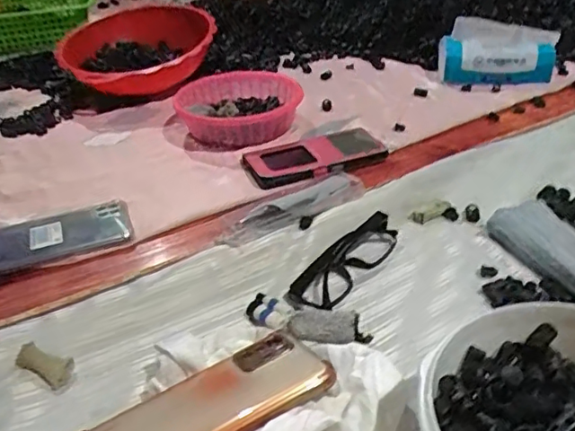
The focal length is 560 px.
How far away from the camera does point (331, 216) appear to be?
0.56 m

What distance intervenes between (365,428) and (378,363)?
0.189 feet

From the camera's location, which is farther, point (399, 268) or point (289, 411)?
point (399, 268)

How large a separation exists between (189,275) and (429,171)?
295mm

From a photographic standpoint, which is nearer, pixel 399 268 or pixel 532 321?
pixel 532 321

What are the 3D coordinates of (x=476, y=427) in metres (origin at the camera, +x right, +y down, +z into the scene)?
(0.099, 0.111, 0.294)

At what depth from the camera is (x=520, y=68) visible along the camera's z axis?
2.775ft

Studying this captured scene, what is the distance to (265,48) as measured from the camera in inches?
51.88

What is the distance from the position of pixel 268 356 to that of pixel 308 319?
7.0cm

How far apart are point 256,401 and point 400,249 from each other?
0.789 ft

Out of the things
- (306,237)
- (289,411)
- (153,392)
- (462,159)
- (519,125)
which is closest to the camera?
(289,411)

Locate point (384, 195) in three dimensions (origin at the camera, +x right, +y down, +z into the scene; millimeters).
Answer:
(100, -21, 582)

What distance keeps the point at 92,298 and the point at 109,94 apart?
18.03 inches

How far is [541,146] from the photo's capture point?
0.68 metres

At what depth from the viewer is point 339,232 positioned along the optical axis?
532 millimetres

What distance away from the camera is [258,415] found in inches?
13.29

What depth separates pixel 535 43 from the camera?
83.8 centimetres

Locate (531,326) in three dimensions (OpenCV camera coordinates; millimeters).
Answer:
(154, 70, 354)

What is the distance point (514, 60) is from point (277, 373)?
689mm

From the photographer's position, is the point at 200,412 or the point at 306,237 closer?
the point at 200,412

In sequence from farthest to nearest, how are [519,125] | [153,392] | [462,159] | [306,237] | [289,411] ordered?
[519,125]
[462,159]
[306,237]
[153,392]
[289,411]

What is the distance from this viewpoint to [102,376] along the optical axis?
433mm

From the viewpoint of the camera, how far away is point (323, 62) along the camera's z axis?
1.12m
